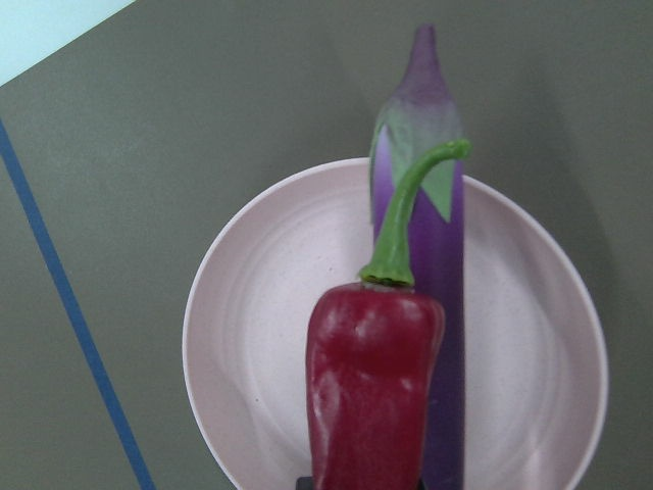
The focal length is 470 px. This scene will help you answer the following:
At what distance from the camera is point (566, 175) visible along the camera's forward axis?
0.753 feet

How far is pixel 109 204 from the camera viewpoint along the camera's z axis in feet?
0.950

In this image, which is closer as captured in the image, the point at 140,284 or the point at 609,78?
the point at 609,78

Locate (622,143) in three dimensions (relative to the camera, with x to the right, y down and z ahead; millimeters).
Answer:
(140, -49, 223)

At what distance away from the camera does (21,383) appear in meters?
0.320

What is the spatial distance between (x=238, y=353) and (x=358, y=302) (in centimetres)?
14.0

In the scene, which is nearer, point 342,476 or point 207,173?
point 342,476

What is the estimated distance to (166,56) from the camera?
27.2 centimetres

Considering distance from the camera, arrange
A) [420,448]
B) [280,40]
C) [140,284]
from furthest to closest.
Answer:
[140,284], [280,40], [420,448]

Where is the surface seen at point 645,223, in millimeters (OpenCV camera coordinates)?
(151, -11, 224)

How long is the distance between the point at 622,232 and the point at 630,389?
7.8 centimetres

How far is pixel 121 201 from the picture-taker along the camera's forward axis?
28.7cm

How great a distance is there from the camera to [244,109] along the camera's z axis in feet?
0.866

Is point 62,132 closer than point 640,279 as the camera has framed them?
No

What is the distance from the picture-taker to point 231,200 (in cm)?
27.1

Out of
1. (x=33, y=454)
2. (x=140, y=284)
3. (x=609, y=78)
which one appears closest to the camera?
(x=609, y=78)

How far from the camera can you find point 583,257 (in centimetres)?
23.1

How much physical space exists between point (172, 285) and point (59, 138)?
0.382 feet

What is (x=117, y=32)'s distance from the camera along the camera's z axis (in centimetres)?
27.8

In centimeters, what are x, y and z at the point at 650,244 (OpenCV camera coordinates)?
(15.4, -0.1, 22.4)

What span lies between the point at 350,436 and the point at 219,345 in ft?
0.437

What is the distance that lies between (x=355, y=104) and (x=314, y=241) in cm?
7.6

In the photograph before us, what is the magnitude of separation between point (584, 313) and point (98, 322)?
0.909 ft
